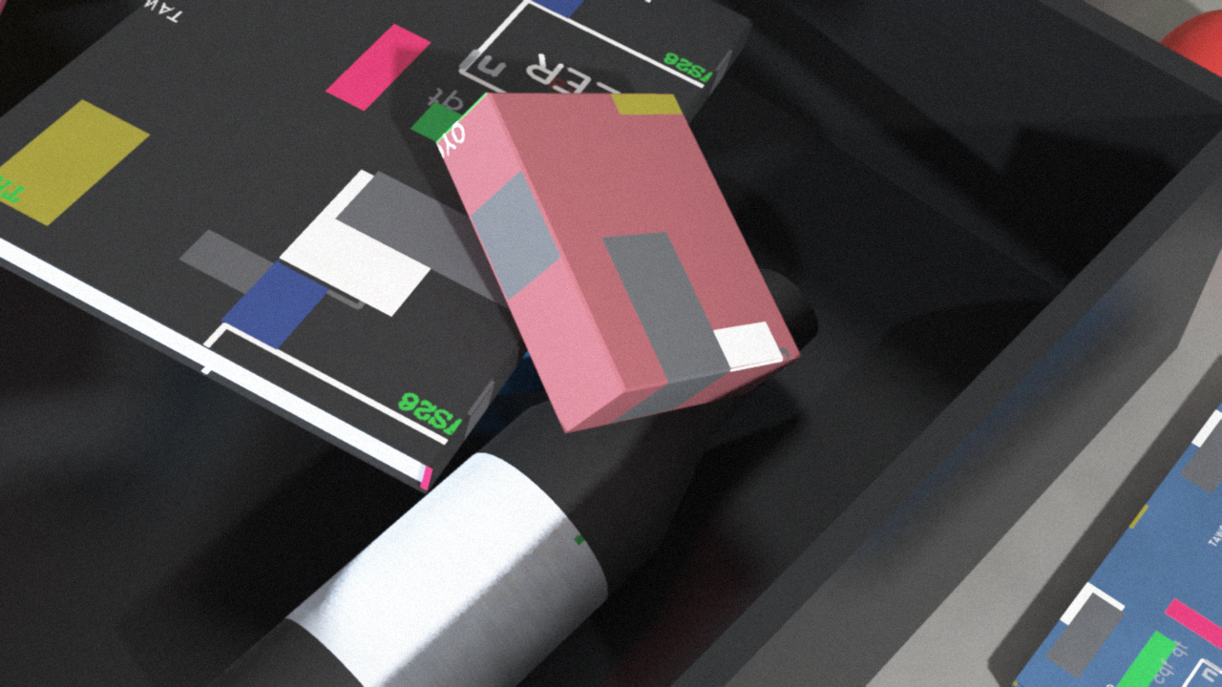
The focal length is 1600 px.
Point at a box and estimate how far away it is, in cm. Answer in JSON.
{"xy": [615, 253], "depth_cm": 44.0}
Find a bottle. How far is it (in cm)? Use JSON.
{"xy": [502, 551], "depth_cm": 45.5}
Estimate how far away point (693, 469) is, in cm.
50.0
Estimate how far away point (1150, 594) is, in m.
0.49
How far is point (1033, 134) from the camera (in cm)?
53.1
